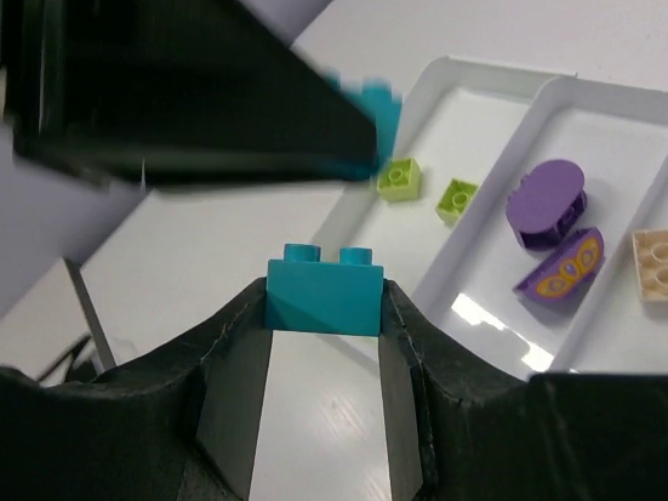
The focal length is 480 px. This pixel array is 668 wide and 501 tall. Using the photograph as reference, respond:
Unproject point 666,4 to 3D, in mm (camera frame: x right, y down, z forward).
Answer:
(283, -210, 389)

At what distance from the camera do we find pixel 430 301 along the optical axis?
366mm

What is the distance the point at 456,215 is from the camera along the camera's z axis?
371 millimetres

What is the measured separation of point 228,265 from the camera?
51.1 centimetres

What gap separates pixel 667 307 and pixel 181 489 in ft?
1.05

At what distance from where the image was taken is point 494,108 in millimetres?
427

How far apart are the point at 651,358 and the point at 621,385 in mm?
310

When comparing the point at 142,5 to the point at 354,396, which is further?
the point at 354,396

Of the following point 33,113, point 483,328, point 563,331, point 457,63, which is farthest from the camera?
point 457,63

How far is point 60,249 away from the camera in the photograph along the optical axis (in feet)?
2.17

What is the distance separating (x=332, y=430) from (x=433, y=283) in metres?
0.14

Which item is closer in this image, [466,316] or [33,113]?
[33,113]

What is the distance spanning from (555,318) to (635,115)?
0.556 ft

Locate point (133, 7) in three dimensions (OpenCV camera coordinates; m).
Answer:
(-0.051, -0.062, 0.119)

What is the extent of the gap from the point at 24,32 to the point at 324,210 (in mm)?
373

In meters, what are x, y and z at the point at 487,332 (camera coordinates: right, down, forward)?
(0.111, 0.059, 0.342)

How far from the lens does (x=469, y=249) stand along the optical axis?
37.4 cm

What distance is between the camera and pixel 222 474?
8.8cm

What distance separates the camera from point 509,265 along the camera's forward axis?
1.164 ft

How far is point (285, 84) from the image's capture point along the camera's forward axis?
0.13m

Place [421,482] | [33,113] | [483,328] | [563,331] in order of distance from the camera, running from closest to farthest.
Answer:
[421,482]
[33,113]
[563,331]
[483,328]

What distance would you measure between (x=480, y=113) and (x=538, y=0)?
0.14 metres
